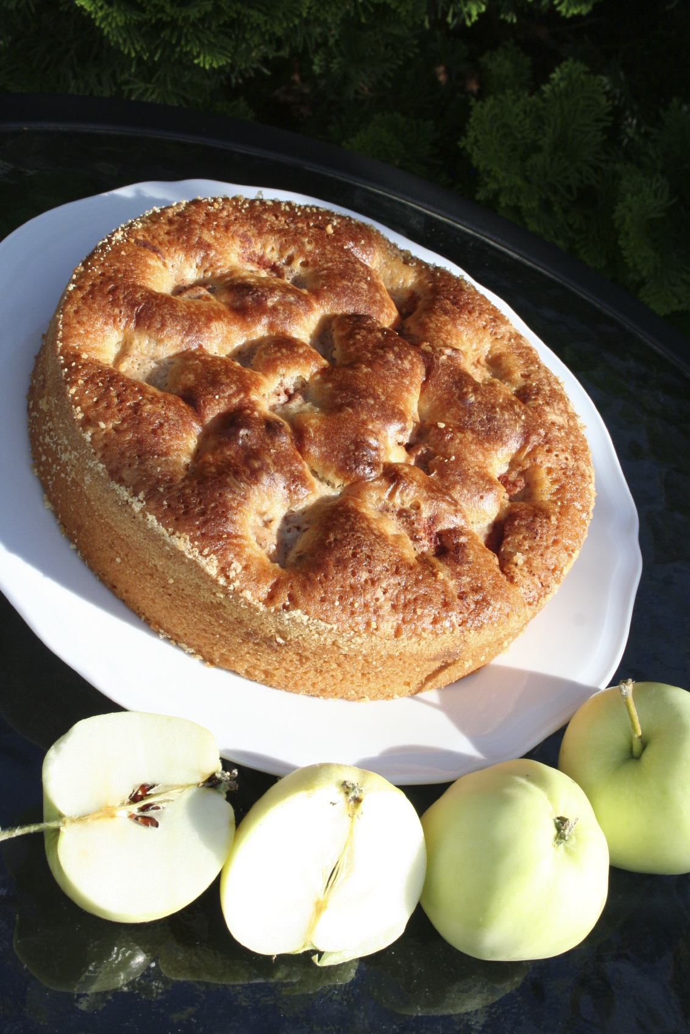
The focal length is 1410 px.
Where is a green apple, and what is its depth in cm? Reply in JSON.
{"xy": [324, 866], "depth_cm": 46.4}
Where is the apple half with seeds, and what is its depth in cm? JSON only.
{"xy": [136, 815], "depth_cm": 45.9}
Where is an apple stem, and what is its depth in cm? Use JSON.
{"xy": [632, 717], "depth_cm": 51.7}
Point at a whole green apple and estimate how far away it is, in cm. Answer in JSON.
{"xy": [513, 862], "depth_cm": 47.1}
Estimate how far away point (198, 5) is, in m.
0.720
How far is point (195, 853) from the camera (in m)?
0.461
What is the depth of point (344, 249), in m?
0.627
